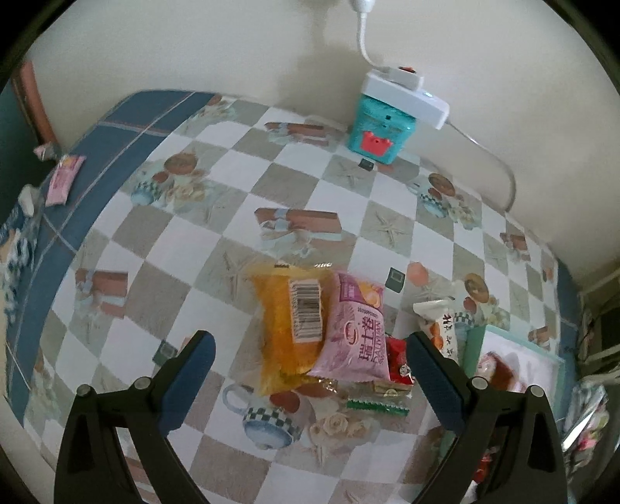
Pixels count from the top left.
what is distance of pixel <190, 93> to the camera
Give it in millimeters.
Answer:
around 344 millimeters
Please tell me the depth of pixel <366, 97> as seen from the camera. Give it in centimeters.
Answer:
around 25.0 centimeters
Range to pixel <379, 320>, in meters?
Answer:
around 0.183 meters
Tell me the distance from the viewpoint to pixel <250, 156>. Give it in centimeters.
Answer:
around 28.6 centimeters
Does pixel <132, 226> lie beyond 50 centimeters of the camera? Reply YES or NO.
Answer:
NO
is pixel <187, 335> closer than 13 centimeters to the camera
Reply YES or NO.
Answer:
NO
